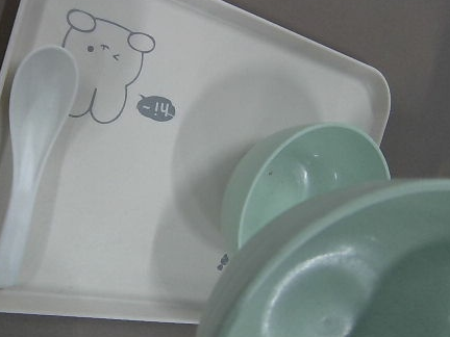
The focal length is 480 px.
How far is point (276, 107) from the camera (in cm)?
36.4
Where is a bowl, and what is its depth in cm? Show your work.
Position in the image: (300, 162)
Opposite edges: (222, 208), (370, 137)
Apparent size = sqrt((370 - 222)**2 + (208 - 137)**2) = 164 px
True size ~ 11.1 cm
Depth = focal length * true size / apparent size = 480 * 11.1 / 164 = 32.5 cm
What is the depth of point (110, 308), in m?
0.321
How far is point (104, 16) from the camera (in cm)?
29.4
